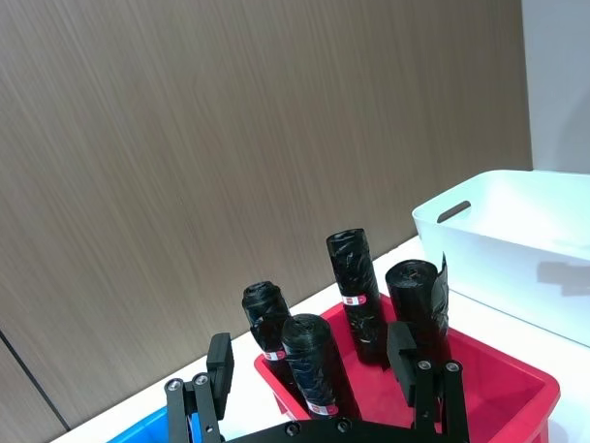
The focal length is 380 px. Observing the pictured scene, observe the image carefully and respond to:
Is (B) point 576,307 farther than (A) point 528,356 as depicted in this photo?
No

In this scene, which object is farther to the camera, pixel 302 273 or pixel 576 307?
pixel 302 273

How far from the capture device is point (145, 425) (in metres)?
0.380

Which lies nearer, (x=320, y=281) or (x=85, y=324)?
(x=85, y=324)

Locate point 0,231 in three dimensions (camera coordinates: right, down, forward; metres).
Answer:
(-0.343, 0.011, 0.439)

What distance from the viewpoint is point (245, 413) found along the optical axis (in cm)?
46.1

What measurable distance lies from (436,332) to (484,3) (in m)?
0.677

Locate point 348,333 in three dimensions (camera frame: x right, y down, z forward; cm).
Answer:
(6.8, 14.2, 48.7)

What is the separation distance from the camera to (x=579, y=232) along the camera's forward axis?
53.7 cm

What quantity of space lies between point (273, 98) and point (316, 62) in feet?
0.298

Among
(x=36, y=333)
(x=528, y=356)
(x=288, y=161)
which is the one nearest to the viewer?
(x=528, y=356)

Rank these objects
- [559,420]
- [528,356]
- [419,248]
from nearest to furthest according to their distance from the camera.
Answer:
1. [559,420]
2. [528,356]
3. [419,248]

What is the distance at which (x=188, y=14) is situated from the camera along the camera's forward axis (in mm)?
484

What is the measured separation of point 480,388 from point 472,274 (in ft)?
0.544

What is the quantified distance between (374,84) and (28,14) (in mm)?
480

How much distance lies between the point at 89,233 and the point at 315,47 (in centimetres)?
41.3

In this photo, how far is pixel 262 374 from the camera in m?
0.403

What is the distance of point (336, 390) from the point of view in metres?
0.308

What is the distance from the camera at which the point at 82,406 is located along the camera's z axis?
0.518 m

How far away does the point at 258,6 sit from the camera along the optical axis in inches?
20.54

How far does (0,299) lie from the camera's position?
1.481 feet

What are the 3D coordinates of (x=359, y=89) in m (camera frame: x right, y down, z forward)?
(0.107, -0.216, 0.622)

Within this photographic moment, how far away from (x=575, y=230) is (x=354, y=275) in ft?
1.175
